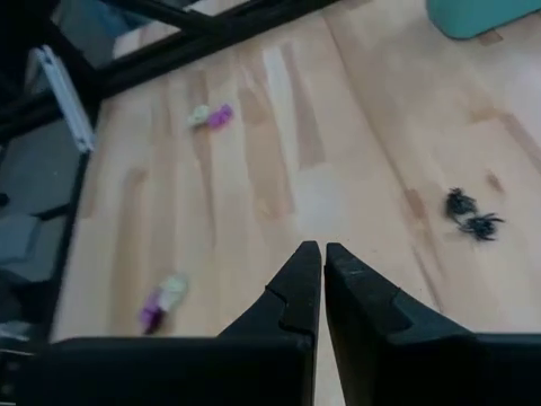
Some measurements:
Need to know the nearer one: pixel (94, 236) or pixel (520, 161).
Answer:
pixel (520, 161)
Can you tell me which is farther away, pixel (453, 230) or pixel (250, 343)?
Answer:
pixel (453, 230)
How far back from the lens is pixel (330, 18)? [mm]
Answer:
approx. 506 mm
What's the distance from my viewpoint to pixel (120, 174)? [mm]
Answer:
approx. 487 mm
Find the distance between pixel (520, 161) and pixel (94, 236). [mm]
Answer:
approx. 450 mm
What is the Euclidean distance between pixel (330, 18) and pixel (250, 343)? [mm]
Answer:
approx. 551 mm
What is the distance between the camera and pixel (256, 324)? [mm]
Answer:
approx. 61 mm
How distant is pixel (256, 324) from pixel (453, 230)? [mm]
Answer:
approx. 272 mm
